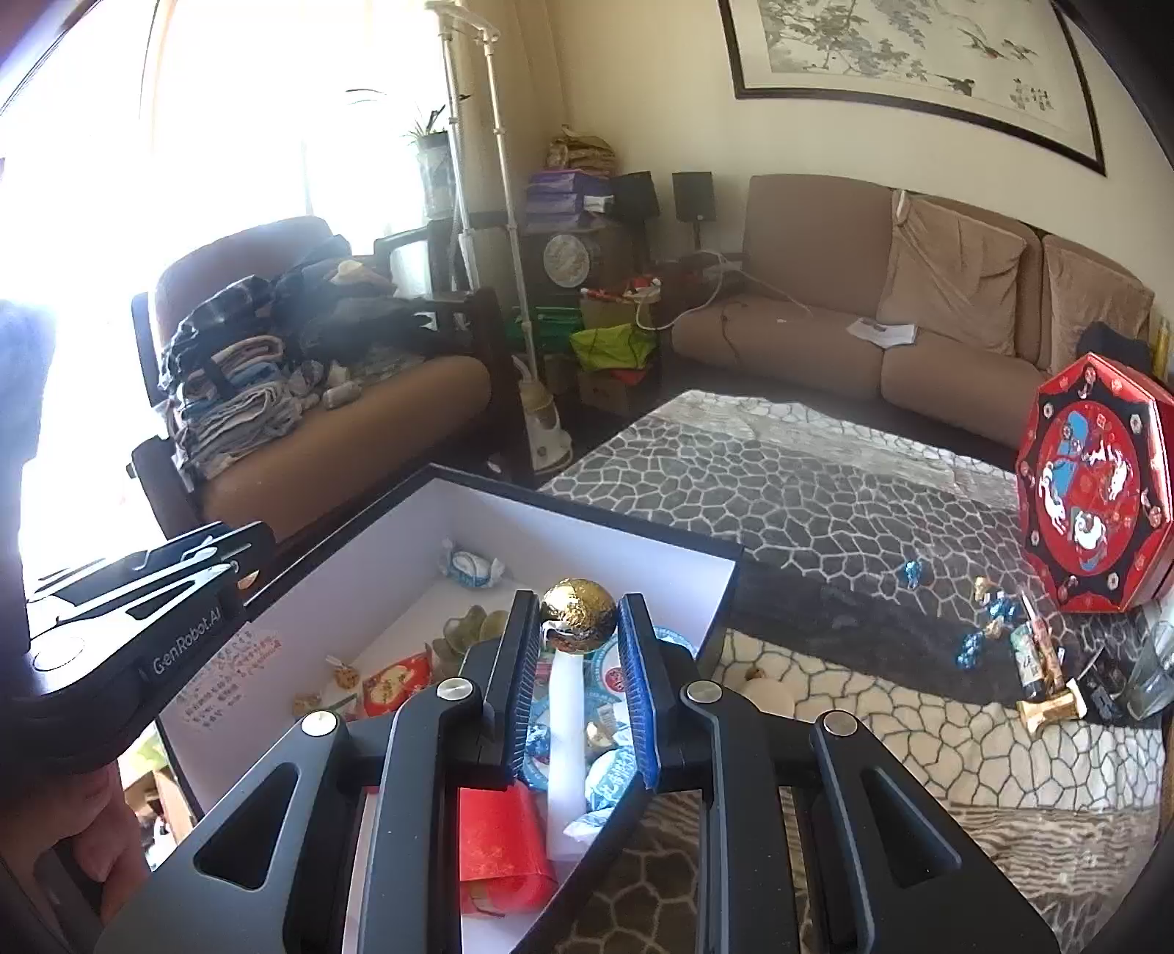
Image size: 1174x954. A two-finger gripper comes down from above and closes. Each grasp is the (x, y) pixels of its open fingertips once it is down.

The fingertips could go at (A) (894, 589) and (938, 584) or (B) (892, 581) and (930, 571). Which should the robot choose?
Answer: B

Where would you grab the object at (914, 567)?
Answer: [[894, 567], [927, 584]]

